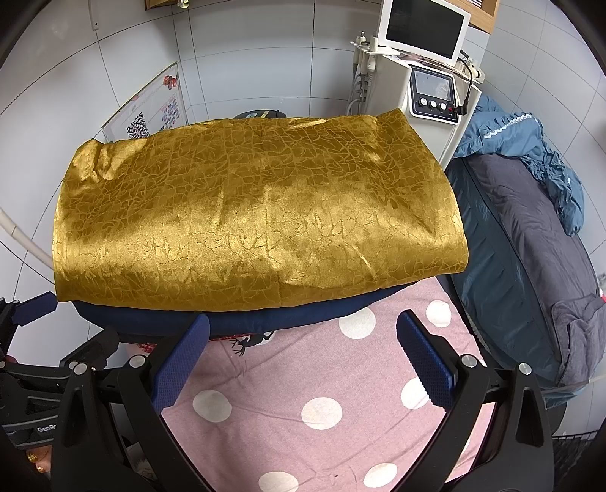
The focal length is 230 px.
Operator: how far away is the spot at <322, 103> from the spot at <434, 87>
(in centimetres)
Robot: about 63.2 cm
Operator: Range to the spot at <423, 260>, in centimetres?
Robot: about 22.5 cm
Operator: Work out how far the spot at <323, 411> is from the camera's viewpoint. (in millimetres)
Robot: about 338 mm
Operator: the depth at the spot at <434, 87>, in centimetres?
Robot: about 56.8 cm
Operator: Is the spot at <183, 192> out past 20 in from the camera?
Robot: no
